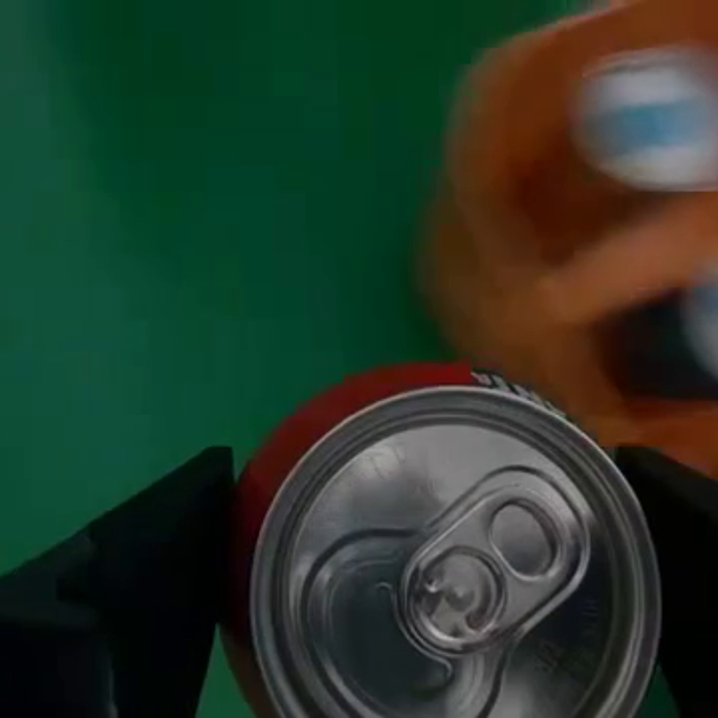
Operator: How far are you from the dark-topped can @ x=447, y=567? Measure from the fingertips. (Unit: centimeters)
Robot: roughly 3cm
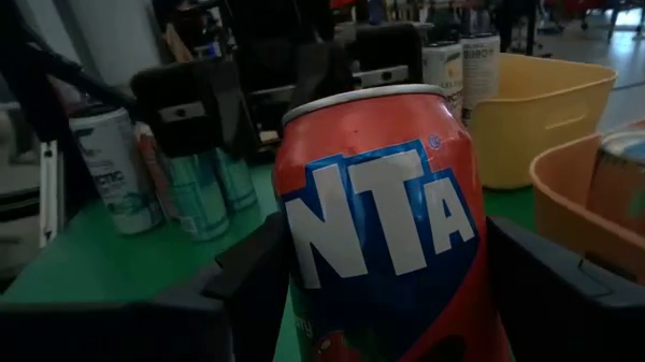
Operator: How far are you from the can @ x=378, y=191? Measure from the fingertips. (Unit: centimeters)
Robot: roughly 3cm
